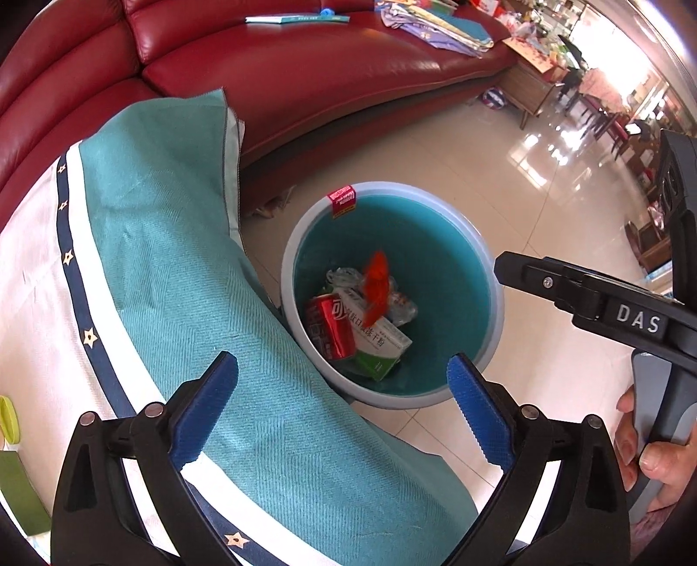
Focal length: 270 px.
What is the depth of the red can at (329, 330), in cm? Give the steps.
Actual size ~ 9.1 cm
Edges: (317, 296), (340, 359)
Apparent size = sqrt((340 - 317)**2 + (359 - 296)**2) = 67 px
Distance = focal length * actual size / apparent size = 270 * 9.1 / 67 = 36.7 cm
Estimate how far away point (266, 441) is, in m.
0.14
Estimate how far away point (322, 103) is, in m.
0.44
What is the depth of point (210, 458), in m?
0.12
